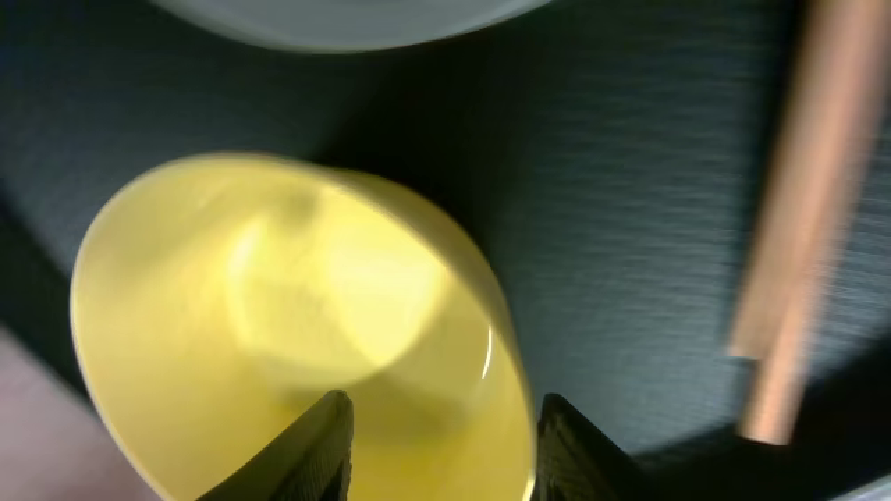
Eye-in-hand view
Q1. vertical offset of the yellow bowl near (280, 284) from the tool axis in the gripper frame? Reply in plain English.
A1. On the wrist cam picture, the yellow bowl near (280, 284) is away from where the fingers aim, vertically, by 0.3 cm up.

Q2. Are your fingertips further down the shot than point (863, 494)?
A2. No.

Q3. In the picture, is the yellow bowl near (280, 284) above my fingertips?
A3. Yes.

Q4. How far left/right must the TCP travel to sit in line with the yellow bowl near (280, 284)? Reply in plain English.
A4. Seen from the wrist camera, the yellow bowl near (280, 284) is offset from the fingertips by 5.0 cm left.

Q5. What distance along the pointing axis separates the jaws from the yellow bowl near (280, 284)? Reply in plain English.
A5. The yellow bowl near (280, 284) lies ahead of the gripper tips, along the gripper axis, by 5.1 cm.

